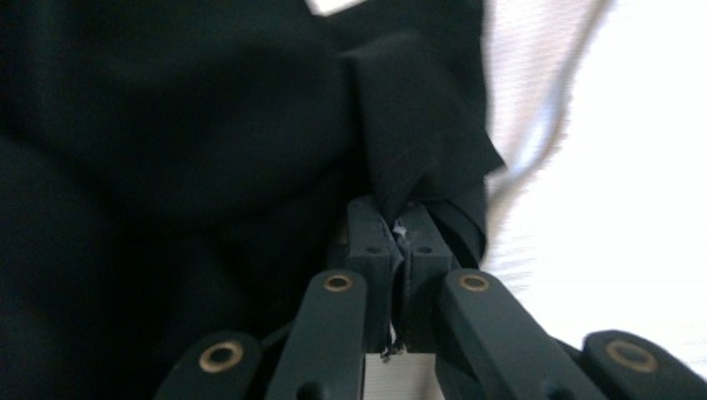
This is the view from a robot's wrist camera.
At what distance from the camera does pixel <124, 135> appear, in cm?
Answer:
8.3cm
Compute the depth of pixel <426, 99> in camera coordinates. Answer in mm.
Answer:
100mm
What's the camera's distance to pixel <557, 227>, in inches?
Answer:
4.9in
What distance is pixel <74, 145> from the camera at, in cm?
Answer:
7.9cm
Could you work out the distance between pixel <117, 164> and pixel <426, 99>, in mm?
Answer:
79mm
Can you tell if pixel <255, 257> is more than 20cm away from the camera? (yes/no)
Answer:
No
